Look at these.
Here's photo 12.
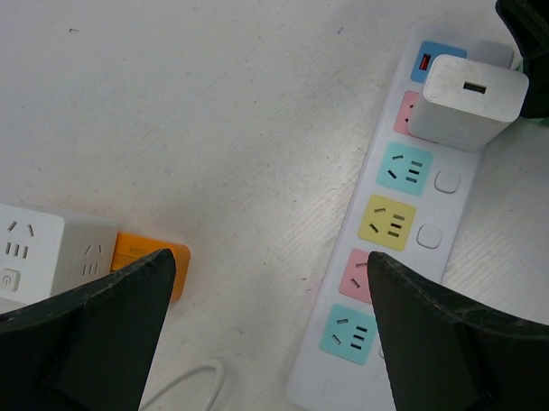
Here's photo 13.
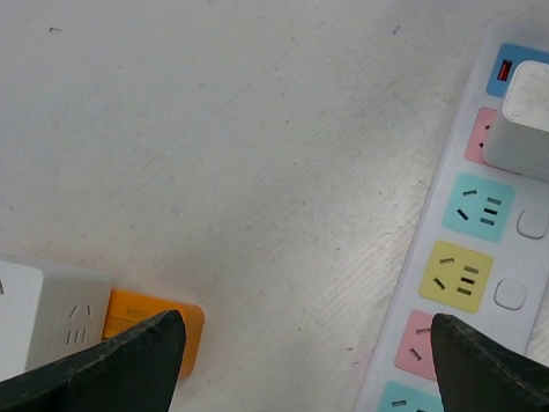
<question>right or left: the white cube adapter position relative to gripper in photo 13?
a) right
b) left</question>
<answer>b) left</answer>
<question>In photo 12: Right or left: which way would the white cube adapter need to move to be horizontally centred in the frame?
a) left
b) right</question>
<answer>b) right</answer>
